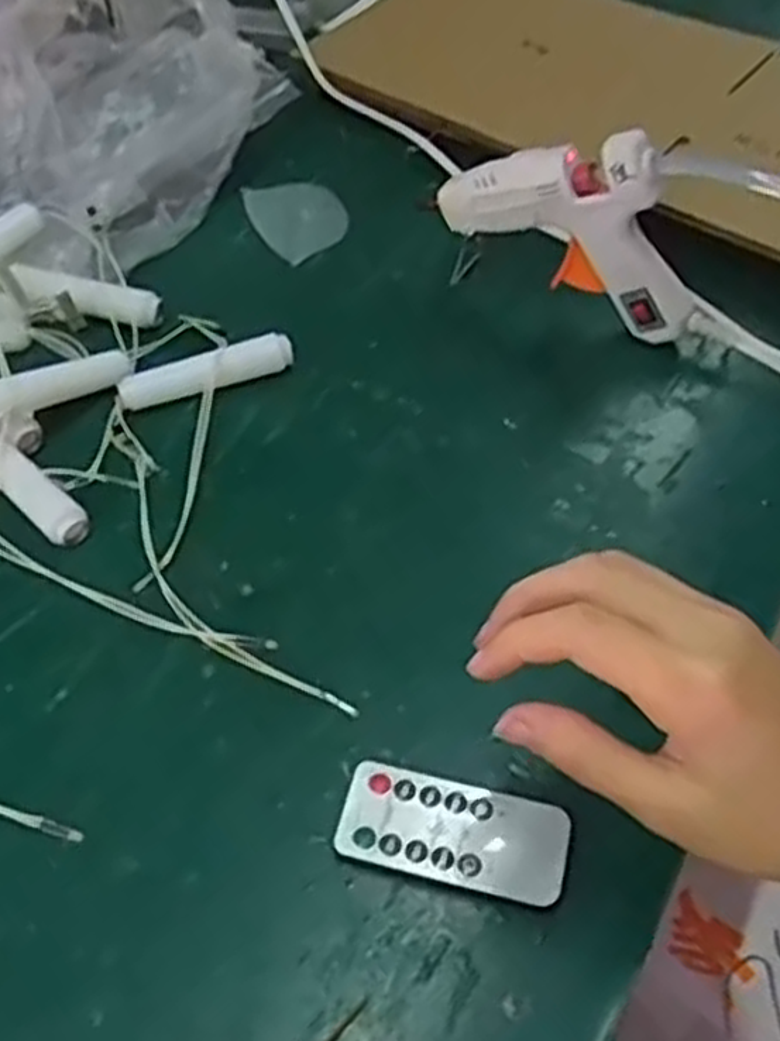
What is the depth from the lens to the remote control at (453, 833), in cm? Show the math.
Edge pixels: (343, 805), (567, 862)
Actual size parallel to the image plane ≈ 8.6 cm
Size in the image = sqrt((567 - 343)^2 + (862 - 805)^2) = 231 px
Focal length ≈ 1010 px
Distance = focal length * actual size / size in the image = 1010 * 8.6 / 231 = 37.6 cm
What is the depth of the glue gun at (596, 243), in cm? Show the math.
Edge pixels: (436, 198), (659, 198)
Actual size parallel to the image plane ≈ 11.4 cm
Size in the image = 659 - 436 = 223 px
Distance = focal length * actual size / size in the image = 1010 * 11.4 / 223 = 51.6 cm
